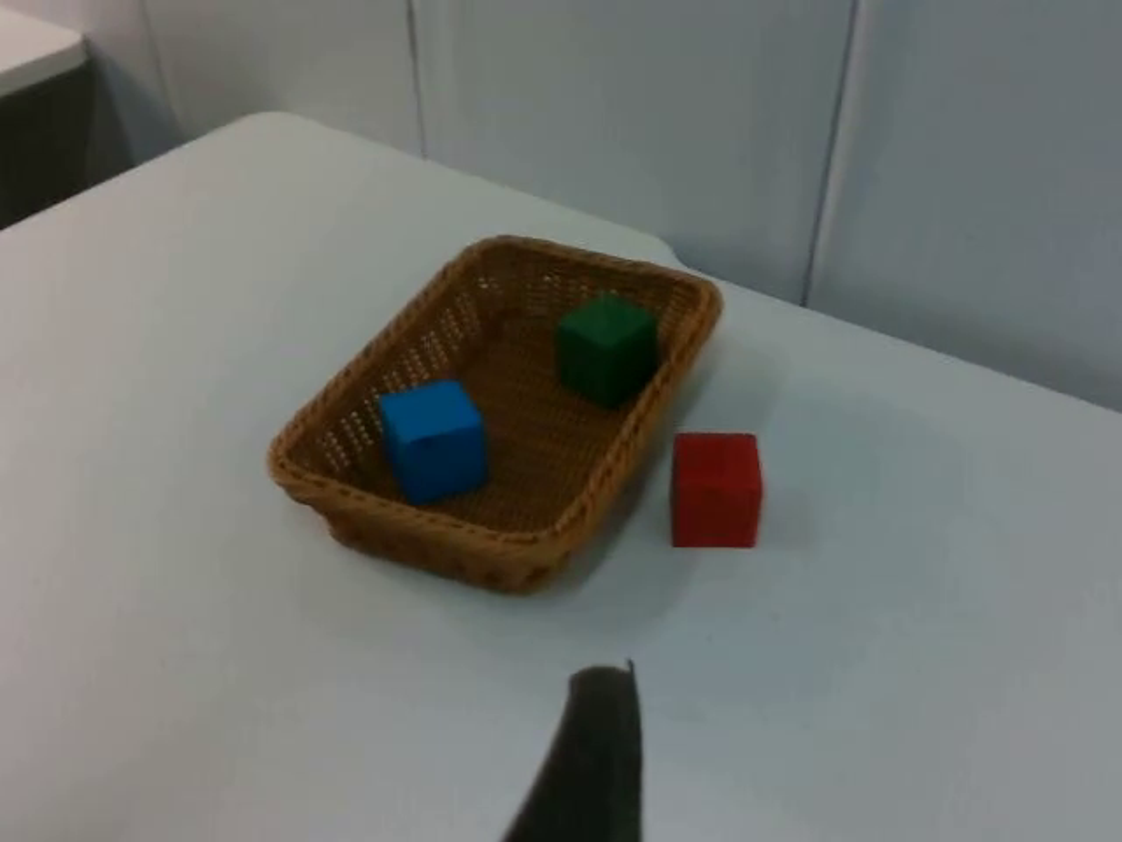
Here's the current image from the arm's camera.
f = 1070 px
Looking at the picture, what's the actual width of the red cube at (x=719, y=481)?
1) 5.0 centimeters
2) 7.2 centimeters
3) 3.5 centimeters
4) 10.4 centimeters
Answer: 1
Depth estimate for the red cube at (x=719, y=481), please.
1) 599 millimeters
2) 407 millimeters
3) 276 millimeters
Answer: 1
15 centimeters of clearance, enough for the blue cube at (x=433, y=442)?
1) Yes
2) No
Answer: 1
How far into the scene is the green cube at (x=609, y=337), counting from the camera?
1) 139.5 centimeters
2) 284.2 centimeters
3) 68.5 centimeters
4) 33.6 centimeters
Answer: 3
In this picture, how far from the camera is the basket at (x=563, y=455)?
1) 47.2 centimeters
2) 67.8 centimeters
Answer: 2
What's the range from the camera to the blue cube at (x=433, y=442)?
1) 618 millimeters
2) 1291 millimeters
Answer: 1
